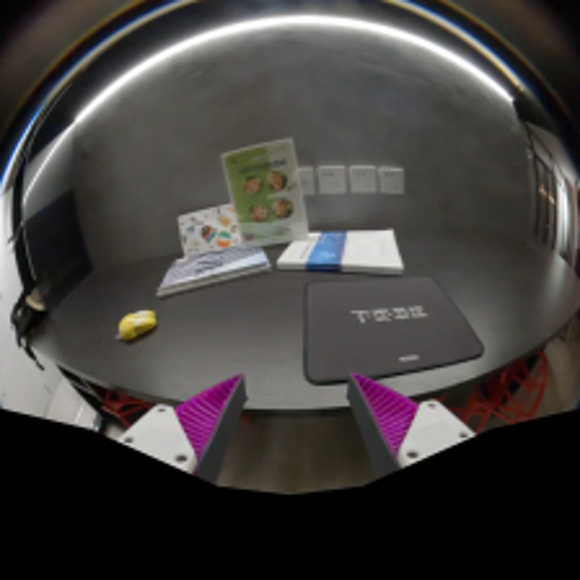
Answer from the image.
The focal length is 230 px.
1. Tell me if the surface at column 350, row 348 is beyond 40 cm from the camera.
No
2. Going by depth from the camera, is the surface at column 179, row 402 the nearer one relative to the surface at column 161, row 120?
Yes
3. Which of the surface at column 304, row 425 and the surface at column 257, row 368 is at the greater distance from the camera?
surface at column 304, row 425
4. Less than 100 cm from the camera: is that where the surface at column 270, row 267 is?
Yes
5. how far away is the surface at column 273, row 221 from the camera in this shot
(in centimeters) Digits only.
66.0
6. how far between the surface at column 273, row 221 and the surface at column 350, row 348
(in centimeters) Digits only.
47.2
